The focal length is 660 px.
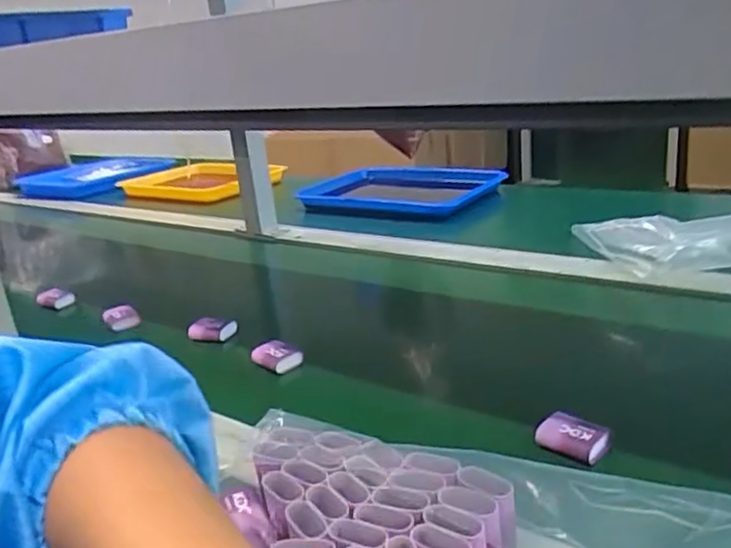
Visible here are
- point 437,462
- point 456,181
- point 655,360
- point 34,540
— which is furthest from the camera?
point 456,181

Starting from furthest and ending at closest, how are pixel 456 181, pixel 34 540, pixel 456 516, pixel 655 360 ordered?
pixel 456 181 > pixel 655 360 > pixel 456 516 > pixel 34 540

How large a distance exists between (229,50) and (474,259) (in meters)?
0.480

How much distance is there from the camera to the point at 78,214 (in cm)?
142.7

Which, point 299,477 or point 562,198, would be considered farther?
point 562,198

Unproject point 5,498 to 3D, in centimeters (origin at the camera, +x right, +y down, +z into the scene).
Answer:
(-13.6, 8.5, 24.9)

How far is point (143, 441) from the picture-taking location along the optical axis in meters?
0.272

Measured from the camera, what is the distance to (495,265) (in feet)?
2.730

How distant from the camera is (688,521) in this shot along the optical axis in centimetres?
33.6

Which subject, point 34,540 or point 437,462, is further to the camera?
point 437,462

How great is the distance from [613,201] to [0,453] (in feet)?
3.234

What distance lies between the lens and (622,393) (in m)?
0.814

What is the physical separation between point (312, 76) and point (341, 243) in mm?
520

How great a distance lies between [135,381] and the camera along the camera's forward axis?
0.950 feet

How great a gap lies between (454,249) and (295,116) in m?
0.463

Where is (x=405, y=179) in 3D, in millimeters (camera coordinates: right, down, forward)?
(81, -191, 1327)

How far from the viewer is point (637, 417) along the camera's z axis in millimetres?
825

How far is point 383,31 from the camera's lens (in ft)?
1.271

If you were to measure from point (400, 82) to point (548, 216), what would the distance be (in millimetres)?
715

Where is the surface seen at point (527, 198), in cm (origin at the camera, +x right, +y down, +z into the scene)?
(29.8, -13.8, 120.9)

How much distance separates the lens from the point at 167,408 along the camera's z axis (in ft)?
1.005

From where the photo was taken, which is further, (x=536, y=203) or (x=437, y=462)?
(x=536, y=203)

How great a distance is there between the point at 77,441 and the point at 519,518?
0.845 ft
